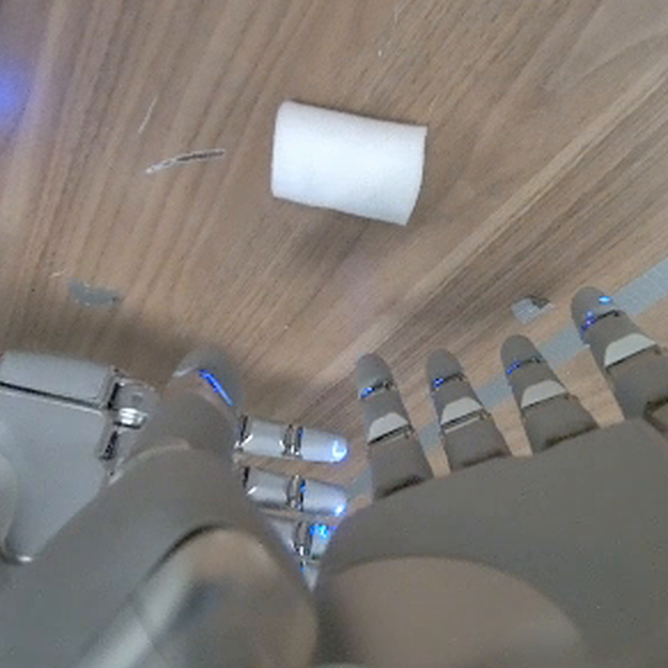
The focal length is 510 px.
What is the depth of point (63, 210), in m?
0.238
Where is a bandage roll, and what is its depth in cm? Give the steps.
Position in the image: (350, 164)
Edge pixels: (272, 149), (423, 178)
Size in pixels = sqrt((423 - 272)^2 + (178 - 149)^2) = 154 px
Real size: about 5.4 cm
Distance from the camera = focal length * real size / size in pixels = 510 * 5.4 / 154 = 17.9 cm
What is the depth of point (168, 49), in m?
0.186
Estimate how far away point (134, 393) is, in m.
0.236
